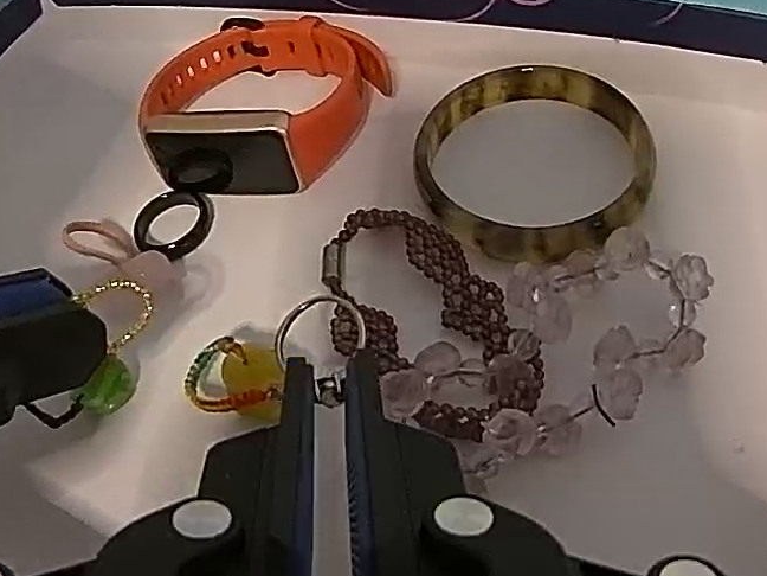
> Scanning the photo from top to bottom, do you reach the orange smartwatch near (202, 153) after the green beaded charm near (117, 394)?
no
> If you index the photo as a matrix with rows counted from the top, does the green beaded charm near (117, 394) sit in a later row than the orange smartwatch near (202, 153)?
yes
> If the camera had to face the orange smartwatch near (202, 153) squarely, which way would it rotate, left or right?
left
